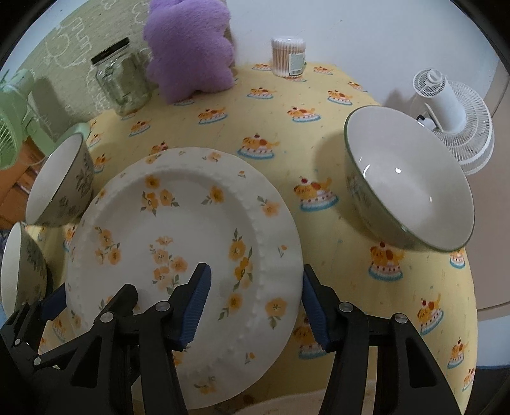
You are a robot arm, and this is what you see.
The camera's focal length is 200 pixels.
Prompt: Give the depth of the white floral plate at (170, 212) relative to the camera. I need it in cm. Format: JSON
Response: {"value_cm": 15.5}

